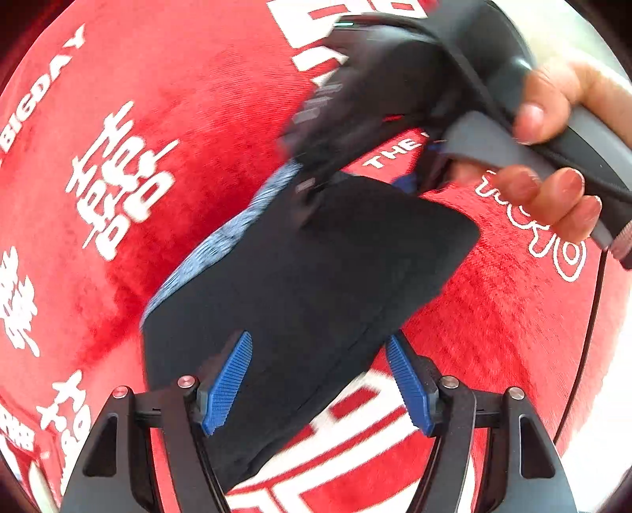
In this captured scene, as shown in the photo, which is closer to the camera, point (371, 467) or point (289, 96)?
point (371, 467)

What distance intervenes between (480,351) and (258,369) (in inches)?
5.98

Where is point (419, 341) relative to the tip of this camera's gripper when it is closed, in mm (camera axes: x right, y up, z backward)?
(71, -16, -23)

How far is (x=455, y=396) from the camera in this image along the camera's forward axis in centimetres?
6.4

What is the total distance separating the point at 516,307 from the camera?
137 mm

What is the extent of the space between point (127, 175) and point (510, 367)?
420 millimetres

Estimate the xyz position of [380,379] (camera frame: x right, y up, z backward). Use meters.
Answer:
(0.042, -0.076, -0.151)

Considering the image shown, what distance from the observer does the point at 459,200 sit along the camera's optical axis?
0.20 metres

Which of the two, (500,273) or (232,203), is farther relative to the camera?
(232,203)

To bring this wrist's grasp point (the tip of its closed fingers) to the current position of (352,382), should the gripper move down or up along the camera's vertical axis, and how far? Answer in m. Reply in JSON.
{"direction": "down", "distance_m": 0.045}

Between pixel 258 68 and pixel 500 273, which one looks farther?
pixel 258 68

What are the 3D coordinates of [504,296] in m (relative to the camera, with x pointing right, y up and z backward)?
(0.141, -0.022, -0.145)

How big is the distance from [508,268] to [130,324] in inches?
18.11

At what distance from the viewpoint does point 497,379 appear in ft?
0.39

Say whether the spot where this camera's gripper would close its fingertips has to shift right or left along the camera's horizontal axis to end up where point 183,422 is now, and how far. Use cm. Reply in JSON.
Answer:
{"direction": "left", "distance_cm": 4.0}

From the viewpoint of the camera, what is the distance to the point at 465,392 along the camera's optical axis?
0.212ft

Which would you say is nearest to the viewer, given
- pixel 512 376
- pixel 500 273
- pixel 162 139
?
pixel 512 376

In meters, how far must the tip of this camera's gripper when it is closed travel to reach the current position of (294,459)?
0.11

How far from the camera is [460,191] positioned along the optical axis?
20.5 centimetres

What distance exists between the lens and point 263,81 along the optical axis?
23.4 cm

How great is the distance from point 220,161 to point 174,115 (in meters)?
0.09

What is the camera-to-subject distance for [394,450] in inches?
4.79

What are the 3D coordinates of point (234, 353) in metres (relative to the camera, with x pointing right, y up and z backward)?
(-0.036, -0.036, -0.096)

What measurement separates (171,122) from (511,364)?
1.322 ft

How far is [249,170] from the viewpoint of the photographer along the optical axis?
26.9 cm

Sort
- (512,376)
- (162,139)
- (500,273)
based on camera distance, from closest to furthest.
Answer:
1. (512,376)
2. (500,273)
3. (162,139)
